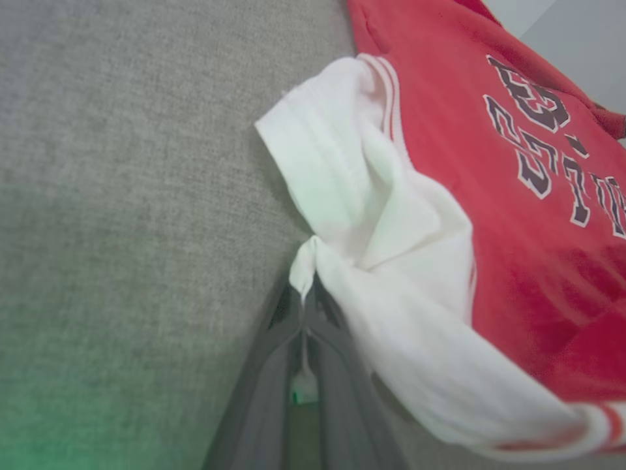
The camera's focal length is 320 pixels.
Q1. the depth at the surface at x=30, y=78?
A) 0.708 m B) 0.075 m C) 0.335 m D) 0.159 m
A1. B)

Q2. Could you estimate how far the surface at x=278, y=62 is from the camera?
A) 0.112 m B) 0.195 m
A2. A)

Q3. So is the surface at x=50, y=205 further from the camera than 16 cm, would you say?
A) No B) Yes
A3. A)

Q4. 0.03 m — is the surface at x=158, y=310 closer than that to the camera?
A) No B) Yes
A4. A)

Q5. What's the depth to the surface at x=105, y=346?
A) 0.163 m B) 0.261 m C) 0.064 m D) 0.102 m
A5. C)

